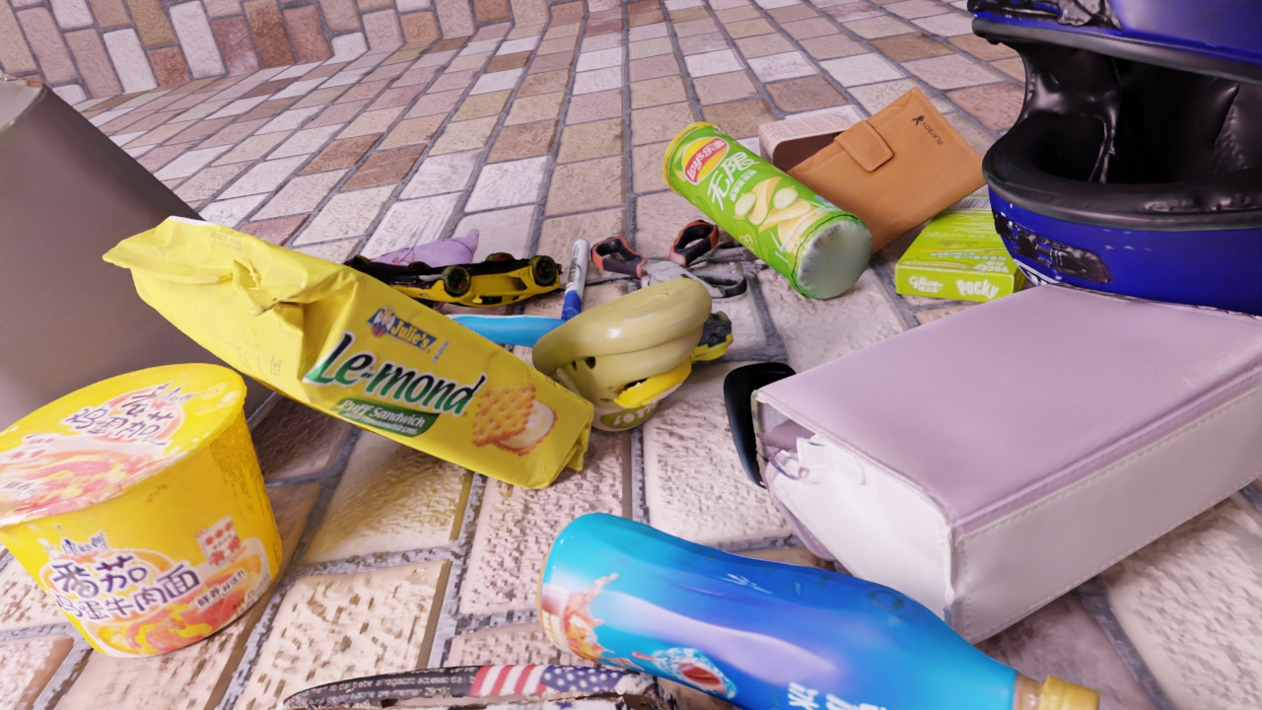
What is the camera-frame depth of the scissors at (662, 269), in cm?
78.7
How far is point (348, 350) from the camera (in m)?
0.47
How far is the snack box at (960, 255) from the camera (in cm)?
70.9
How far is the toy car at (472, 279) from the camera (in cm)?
74.5
